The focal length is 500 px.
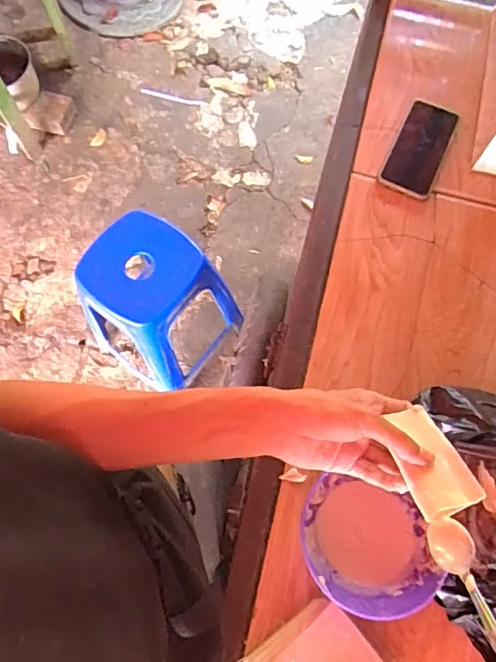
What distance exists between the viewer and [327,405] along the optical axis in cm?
40.1

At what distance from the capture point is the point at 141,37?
1997mm

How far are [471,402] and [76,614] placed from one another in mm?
442

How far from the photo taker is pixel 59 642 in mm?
273

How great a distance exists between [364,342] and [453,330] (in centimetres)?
12.1

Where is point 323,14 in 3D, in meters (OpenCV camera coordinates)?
(0.308, -1.297, 2.063)

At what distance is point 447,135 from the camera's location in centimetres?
76.4

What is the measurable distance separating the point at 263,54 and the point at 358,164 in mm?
1480

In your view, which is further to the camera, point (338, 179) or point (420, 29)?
point (420, 29)

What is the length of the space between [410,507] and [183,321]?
1.081 meters

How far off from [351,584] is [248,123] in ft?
5.504

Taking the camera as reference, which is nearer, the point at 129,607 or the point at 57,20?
the point at 129,607

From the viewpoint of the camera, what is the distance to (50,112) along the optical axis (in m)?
1.741

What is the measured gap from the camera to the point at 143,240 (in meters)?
1.141

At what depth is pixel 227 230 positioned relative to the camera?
1.667 m

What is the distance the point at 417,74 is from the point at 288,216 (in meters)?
0.882

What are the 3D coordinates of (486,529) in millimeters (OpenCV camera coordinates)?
(259, 216, 547)

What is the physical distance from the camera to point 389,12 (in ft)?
2.858

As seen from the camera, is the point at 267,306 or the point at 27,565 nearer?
the point at 27,565

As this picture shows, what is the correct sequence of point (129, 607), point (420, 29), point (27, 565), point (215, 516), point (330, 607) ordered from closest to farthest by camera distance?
point (27, 565)
point (129, 607)
point (330, 607)
point (215, 516)
point (420, 29)

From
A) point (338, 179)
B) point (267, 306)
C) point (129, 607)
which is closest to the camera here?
point (129, 607)

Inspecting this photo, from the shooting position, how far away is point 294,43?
2.000 metres

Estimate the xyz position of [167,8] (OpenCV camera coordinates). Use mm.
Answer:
(-323, -1293, 2018)
